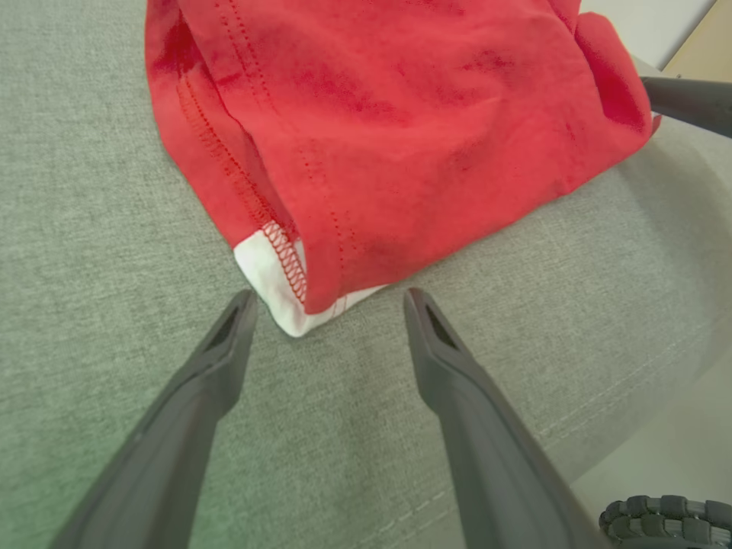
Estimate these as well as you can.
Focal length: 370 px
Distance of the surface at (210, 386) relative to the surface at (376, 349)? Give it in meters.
0.060 m
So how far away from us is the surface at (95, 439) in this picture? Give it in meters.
0.081 m
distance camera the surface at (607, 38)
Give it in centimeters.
20.9 cm
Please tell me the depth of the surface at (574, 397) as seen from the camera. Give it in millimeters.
146 mm
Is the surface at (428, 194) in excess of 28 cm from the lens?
no
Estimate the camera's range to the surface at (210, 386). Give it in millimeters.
74 mm
